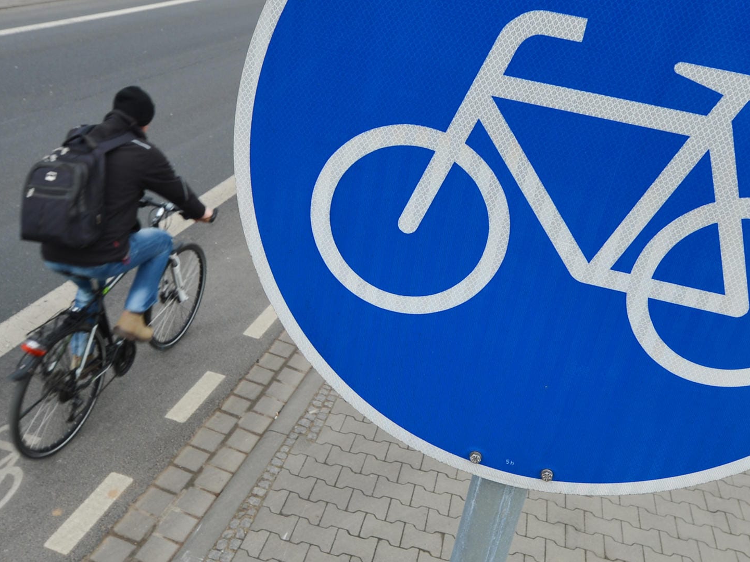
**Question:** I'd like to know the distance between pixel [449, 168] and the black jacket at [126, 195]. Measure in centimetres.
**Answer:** ~252.8 centimetres

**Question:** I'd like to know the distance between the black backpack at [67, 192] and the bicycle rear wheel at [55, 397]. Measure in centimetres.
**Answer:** ~106.4 centimetres

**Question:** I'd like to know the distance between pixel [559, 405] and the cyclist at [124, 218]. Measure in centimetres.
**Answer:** ~266.8 centimetres

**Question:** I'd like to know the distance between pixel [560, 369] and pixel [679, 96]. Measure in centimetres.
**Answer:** ~57.0 centimetres

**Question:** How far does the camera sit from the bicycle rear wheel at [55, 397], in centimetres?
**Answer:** ~449.6 centimetres

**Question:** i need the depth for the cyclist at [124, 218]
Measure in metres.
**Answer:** ~4.218 metres

